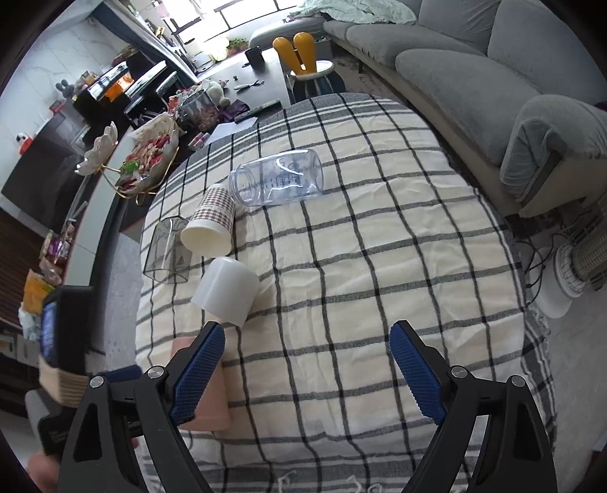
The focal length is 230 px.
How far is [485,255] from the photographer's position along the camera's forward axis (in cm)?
21.9

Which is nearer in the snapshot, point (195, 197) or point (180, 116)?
point (195, 197)

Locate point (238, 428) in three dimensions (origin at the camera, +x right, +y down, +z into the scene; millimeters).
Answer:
(-83, 202, 221)

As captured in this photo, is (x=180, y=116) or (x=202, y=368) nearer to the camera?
(x=202, y=368)

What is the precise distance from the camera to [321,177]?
0.281m

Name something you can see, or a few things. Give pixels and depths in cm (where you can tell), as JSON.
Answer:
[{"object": "checked tablecloth", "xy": [379, 266], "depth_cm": 25.4}, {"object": "dark table", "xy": [266, 82], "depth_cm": 75.1}, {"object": "grey upholstered sofa", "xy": [447, 72]}, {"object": "round wire-guard heater", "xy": [584, 262]}]

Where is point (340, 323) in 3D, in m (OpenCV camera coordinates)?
(0.036, 0.066, 0.243)

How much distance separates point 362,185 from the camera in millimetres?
302

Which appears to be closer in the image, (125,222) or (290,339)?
(290,339)

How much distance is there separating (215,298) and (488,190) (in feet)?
2.620

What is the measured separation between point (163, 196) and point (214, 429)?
1.531ft

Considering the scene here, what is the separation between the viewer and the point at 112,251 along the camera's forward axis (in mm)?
1324

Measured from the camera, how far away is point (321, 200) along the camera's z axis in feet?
1.022

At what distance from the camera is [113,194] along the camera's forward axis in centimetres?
131.3

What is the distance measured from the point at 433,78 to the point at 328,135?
59.3 centimetres

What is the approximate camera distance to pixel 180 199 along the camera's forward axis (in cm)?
41.1

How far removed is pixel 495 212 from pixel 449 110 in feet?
1.832

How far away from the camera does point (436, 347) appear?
0.202m
